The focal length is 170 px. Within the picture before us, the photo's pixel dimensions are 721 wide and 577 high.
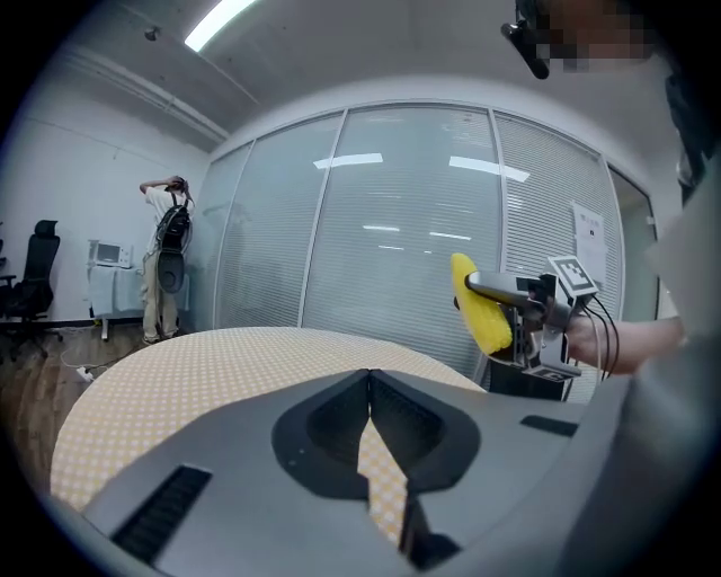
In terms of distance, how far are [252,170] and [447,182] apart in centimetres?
165.6

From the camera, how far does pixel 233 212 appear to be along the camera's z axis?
129.5cm

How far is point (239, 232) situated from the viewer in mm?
1251

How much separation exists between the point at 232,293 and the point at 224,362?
1167mm

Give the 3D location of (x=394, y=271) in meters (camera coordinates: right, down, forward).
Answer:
(0.171, -0.090, 0.886)

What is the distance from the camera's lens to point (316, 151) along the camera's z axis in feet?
3.449

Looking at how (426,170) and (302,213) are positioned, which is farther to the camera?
(302,213)

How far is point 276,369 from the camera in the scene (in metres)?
0.409

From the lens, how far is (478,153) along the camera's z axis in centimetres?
74.6

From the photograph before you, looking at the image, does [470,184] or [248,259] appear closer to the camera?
[470,184]

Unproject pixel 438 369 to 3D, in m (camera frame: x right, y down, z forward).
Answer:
(0.273, 0.291, 0.547)

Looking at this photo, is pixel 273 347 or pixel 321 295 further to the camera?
pixel 321 295

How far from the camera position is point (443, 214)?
0.815m

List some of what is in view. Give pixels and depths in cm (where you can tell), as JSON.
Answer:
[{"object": "person", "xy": [153, 295]}, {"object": "corn cob", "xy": [481, 308], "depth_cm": 18.6}]

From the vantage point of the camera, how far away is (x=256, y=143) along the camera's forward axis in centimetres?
128.2

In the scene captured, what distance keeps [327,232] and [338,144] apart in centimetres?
69.1

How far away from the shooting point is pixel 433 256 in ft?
2.725

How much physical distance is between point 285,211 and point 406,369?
1.221 meters
